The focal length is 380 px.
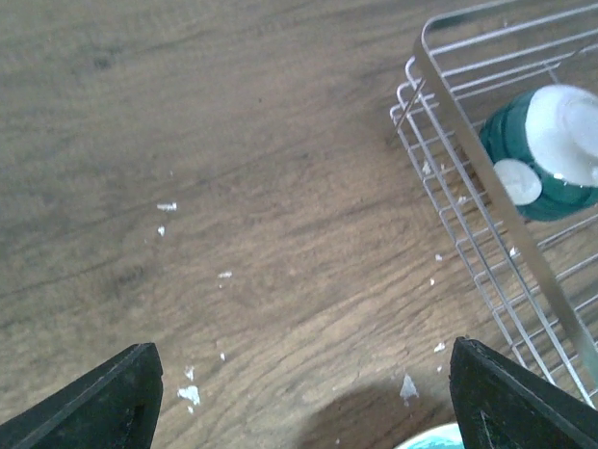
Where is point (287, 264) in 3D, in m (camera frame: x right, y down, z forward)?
(-0.009, 0.032, 0.302)

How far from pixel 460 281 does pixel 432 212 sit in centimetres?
6.6

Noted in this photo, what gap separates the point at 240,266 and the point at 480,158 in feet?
0.610

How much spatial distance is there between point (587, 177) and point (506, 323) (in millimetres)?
134

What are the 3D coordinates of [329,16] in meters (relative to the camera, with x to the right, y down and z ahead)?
(0.032, -0.214, 0.387)

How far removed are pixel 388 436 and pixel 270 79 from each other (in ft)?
1.039

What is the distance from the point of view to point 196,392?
0.865ft

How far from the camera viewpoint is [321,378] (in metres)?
0.281

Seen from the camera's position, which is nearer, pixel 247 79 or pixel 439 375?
pixel 439 375

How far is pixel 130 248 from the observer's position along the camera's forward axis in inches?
11.20

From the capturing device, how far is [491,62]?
0.401m

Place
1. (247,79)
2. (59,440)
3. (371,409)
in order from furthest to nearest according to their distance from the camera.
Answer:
(247,79)
(371,409)
(59,440)

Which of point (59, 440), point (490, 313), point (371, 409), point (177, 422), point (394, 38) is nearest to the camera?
point (59, 440)

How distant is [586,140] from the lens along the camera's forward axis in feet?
0.917

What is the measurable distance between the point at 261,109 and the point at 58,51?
7.01 inches

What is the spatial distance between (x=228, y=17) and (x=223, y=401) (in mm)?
339

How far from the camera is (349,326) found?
0.296m

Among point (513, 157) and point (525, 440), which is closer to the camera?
point (525, 440)

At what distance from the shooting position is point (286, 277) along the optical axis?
0.299 meters

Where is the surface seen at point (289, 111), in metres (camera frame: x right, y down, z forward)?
(-0.009, -0.103, 0.345)

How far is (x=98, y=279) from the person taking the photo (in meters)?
0.274

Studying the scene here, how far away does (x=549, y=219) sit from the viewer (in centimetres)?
31.7

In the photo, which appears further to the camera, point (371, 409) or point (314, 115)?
point (314, 115)
